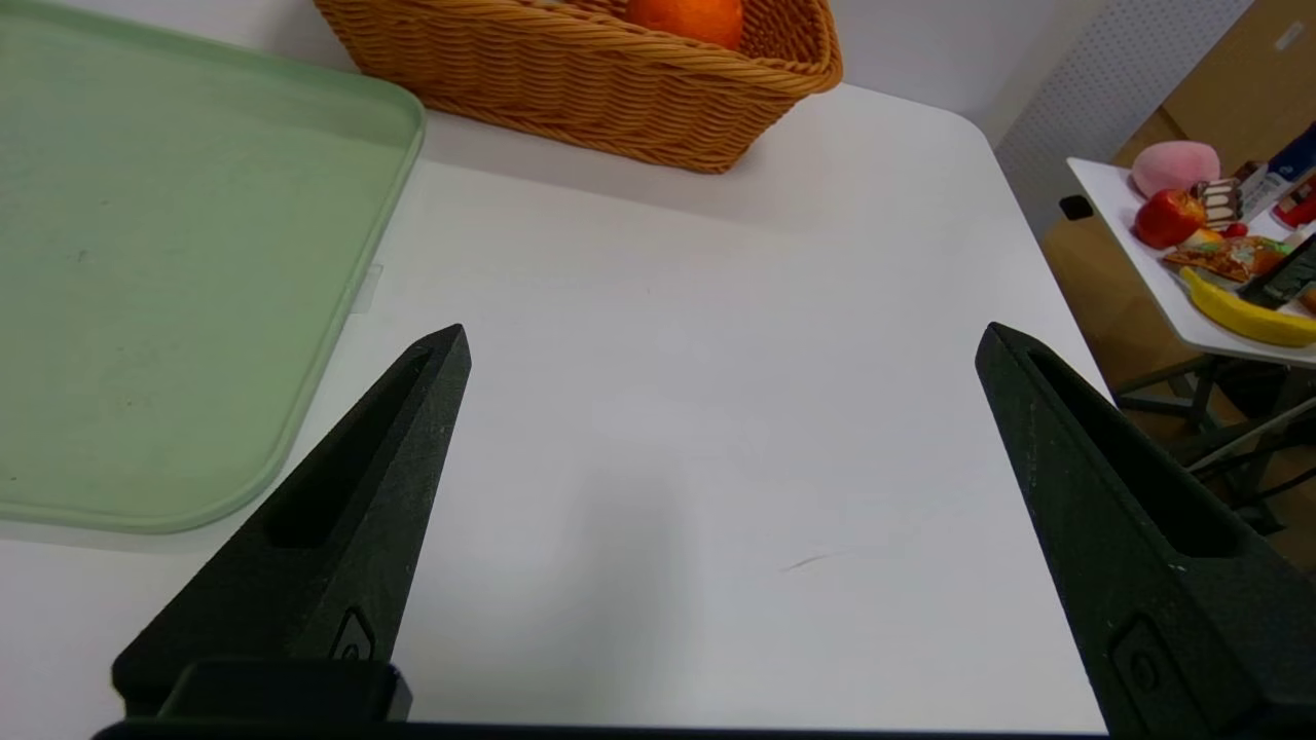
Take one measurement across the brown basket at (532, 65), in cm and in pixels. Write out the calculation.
Physical size ≈ 23.8 cm
Edges: (404, 86), (832, 86)
Size in the image = 832 - 404 = 428 px
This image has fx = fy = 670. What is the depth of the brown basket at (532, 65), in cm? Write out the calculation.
Distance from the camera = focal length × physical size / size in the image = 670 × 23.8 / 428 = 37.3 cm
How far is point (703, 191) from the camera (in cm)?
40.9
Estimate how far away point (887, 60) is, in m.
0.53
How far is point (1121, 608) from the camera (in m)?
0.09
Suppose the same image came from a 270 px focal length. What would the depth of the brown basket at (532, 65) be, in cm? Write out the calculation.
Distance from the camera = focal length × physical size / size in the image = 270 × 23.8 / 428 = 15.0 cm
